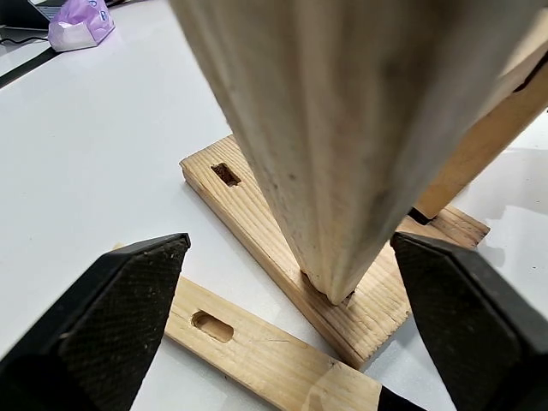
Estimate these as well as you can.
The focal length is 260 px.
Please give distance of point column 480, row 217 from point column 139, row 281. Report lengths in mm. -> They're about 256 mm apart.
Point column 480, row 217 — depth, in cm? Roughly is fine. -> I'd say 22 cm.
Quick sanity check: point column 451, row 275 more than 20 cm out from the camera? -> No
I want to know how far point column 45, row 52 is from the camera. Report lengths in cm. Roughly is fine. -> Roughly 54 cm from the viewpoint.
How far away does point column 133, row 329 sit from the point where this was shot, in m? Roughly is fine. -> Approximately 0.07 m.
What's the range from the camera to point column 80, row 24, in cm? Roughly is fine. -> Looks like 50 cm.
